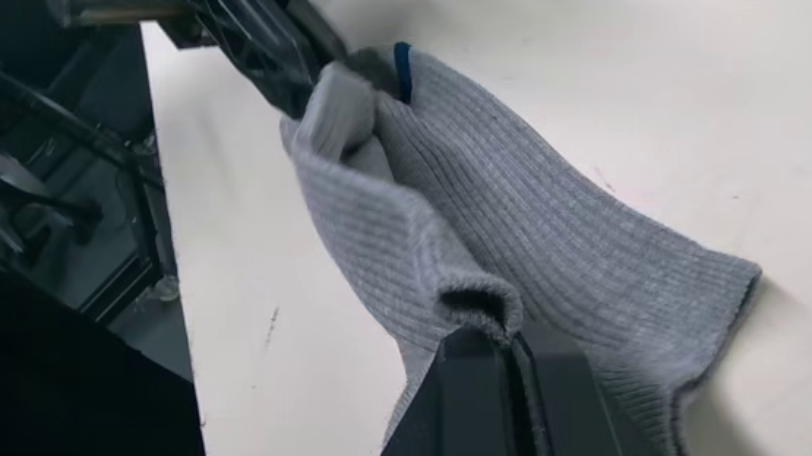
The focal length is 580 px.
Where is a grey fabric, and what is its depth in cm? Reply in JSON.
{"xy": [476, 215], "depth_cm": 15.9}
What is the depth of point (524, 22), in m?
0.227
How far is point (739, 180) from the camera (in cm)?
15.0
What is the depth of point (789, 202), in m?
0.142
